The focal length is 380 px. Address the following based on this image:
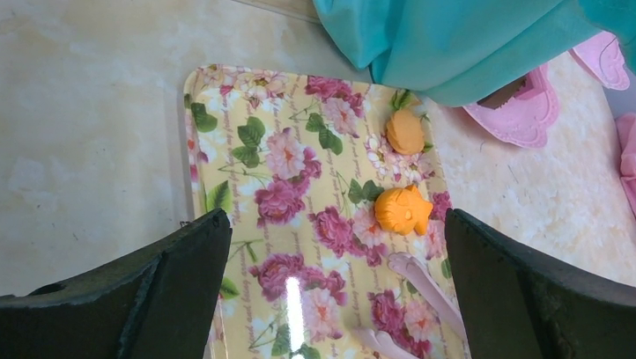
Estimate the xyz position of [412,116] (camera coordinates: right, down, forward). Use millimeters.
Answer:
(82, -55, 325)

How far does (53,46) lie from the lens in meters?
0.21

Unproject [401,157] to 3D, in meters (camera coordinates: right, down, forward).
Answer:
(0.072, -0.019, 0.326)

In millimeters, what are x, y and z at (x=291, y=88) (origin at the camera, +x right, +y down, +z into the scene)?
(-20, -67, 280)

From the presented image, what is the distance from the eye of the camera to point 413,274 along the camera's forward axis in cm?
28.2

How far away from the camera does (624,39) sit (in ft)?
0.40

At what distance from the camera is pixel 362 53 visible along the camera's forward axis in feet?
0.99

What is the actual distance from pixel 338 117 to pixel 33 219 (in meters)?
0.20

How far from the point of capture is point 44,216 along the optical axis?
7.56 inches

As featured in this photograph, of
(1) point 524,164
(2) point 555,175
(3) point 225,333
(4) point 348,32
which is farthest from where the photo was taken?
(2) point 555,175

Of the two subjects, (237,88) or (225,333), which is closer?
(225,333)

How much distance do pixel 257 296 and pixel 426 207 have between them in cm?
15.3

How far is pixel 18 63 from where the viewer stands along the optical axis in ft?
0.67

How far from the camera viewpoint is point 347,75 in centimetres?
32.4

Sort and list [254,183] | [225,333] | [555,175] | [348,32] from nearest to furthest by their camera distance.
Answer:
[225,333]
[254,183]
[348,32]
[555,175]

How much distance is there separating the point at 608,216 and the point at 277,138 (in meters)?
0.51

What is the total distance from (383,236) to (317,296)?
7.3 centimetres

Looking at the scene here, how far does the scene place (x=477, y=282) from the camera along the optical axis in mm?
112

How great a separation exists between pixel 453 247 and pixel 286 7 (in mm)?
239

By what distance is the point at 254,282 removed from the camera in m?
0.23

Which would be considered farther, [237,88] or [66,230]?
[237,88]

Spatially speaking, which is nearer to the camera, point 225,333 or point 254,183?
point 225,333

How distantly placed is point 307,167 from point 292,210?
0.114 ft
